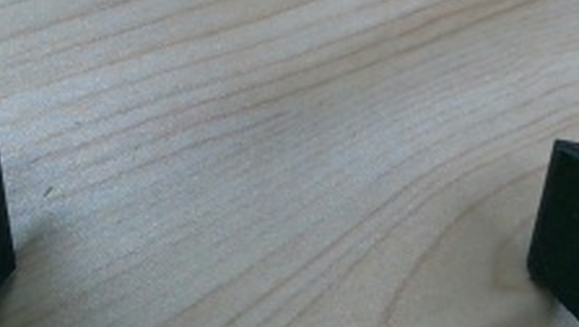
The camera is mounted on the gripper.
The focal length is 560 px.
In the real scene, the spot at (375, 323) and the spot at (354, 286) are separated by 7 mm, point to point.
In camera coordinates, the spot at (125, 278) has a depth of 93 mm.
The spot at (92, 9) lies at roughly 114 mm from the camera.
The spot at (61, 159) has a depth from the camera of 100 mm.
